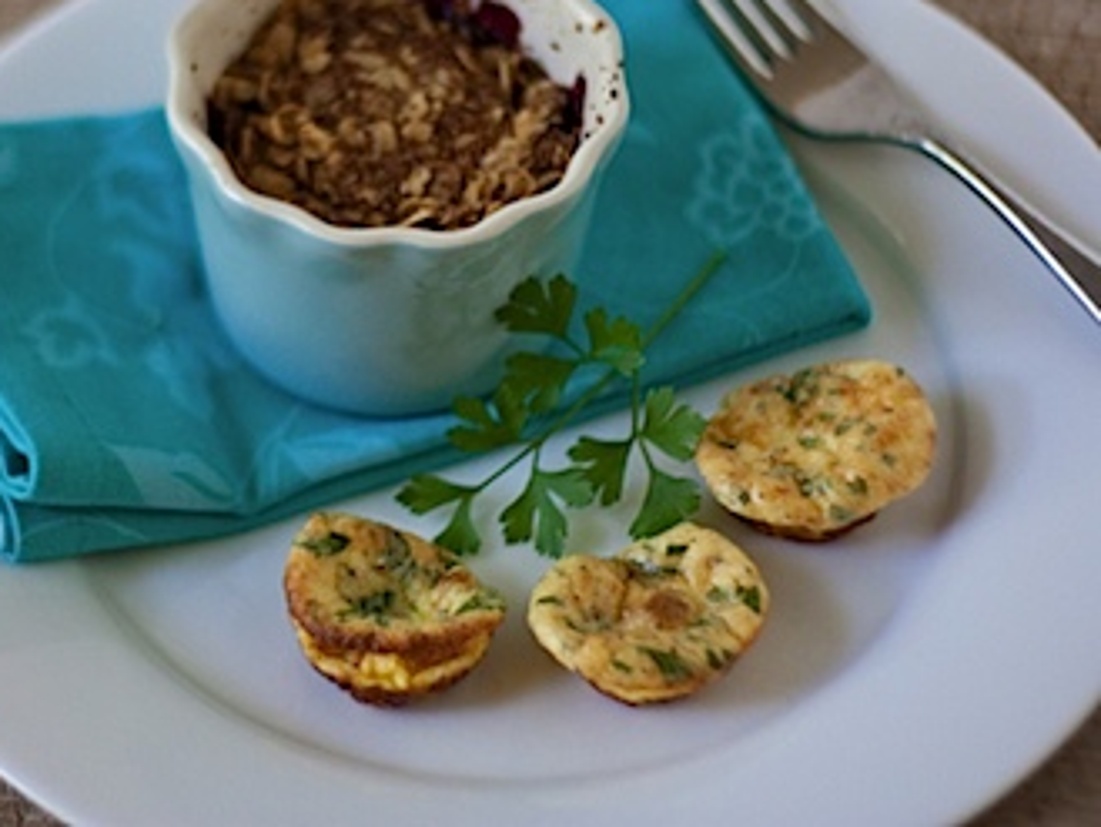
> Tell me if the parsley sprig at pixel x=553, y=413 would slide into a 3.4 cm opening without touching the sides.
No
